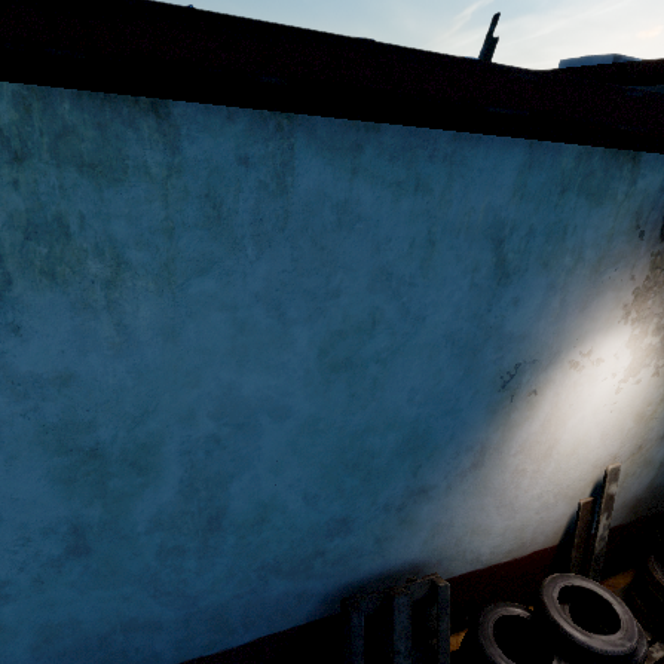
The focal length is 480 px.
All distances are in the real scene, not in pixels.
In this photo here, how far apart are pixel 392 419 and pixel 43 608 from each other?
211 centimetres

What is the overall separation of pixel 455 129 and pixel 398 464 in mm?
1878

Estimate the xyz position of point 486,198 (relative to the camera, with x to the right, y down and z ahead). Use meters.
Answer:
(0.76, -0.65, 2.45)

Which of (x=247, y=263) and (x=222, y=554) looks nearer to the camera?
(x=247, y=263)

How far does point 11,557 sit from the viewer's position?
211 centimetres

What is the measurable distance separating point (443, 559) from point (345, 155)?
9.91 feet

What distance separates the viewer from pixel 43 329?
182 centimetres

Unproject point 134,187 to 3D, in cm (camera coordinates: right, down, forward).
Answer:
(-73, -53, 179)

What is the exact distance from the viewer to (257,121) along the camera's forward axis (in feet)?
6.17

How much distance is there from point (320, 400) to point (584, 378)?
2.02 meters

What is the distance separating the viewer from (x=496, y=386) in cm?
304

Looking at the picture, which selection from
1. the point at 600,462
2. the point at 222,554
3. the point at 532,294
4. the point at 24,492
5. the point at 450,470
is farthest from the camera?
the point at 600,462

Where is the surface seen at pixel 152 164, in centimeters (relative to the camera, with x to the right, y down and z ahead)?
(-66, -61, 178)

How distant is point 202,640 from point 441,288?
2.62 metres

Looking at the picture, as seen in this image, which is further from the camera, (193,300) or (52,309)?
(193,300)

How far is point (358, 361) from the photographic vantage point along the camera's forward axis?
2515 millimetres

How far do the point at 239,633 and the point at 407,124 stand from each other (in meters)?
3.13

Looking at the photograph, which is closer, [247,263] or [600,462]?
[247,263]

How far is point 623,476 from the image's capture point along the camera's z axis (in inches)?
164

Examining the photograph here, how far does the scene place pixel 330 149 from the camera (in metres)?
2.04

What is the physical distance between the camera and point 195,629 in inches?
110

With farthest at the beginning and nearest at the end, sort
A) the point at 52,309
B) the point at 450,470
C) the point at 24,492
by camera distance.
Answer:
the point at 450,470 > the point at 24,492 > the point at 52,309

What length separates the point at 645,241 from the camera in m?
3.06
